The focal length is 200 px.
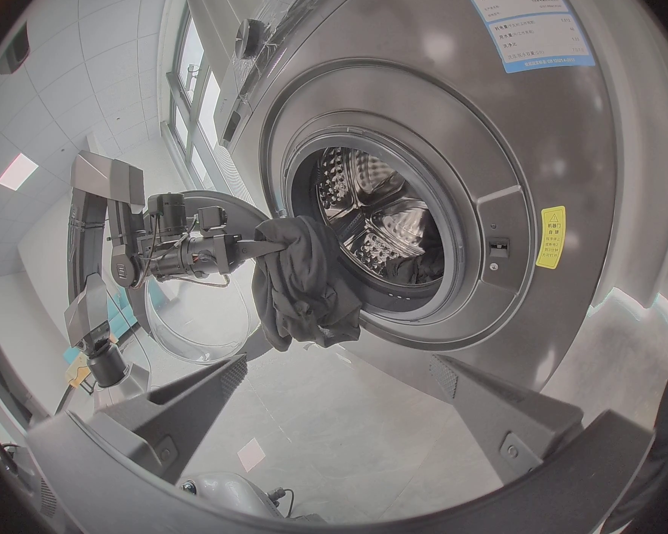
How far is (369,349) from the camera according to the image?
1.676ft

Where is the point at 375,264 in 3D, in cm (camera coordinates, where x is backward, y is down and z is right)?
(-57.8, -0.7, 12.2)

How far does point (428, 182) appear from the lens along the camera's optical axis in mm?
158

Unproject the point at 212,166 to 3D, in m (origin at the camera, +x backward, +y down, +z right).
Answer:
(-2.087, -1.257, -1.559)

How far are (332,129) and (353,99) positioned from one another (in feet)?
0.145

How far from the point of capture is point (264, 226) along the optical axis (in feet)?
0.885

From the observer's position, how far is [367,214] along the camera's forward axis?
0.624 m

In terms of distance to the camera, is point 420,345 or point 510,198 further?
point 420,345

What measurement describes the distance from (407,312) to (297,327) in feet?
0.584

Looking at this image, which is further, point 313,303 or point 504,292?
point 313,303

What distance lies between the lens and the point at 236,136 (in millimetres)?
323

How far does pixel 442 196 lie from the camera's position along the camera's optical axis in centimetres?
15.6

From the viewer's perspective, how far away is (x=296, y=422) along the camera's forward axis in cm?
51.7

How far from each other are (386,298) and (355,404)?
0.364 metres

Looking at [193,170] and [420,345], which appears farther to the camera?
[193,170]

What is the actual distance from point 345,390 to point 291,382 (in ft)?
0.724

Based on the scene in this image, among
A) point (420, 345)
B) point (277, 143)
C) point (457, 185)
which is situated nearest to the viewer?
point (457, 185)

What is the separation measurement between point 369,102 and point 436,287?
280mm

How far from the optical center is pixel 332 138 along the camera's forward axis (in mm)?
195

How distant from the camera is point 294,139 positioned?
243 mm

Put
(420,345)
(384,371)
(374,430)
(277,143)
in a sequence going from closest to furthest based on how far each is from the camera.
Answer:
1. (277,143)
2. (420,345)
3. (374,430)
4. (384,371)

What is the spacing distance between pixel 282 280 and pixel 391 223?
428mm

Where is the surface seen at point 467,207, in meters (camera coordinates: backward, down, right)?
(-0.147, -0.052, 0.118)
